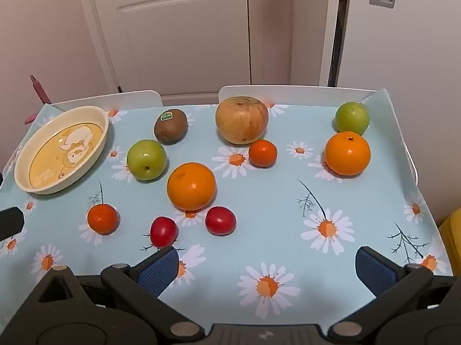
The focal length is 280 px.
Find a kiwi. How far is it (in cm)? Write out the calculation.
Position in the image: (170, 124)
Endpoints: (153, 130), (188, 123)
Size in pixels = √((188 - 153)² + (130 - 123)²) = 36 px
Real size ≈ 5.3 cm
Depth = focal length × real size / size in pixels = 280 × 5.3 / 36 = 41.2 cm
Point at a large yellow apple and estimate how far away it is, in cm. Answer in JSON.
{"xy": [241, 119], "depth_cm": 35.7}
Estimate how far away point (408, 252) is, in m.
0.292
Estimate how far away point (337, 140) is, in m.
0.347
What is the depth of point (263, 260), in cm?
29.3
